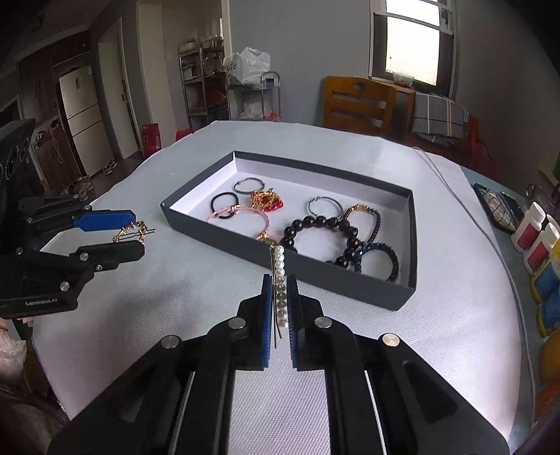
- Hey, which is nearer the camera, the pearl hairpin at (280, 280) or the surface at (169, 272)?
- The pearl hairpin at (280, 280)
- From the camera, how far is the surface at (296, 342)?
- 7.2cm
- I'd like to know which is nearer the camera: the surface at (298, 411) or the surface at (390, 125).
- The surface at (298, 411)
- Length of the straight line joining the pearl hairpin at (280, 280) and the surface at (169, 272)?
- 15.9cm
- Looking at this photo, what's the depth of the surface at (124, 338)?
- 15.5cm
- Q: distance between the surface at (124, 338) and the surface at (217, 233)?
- 15.3cm
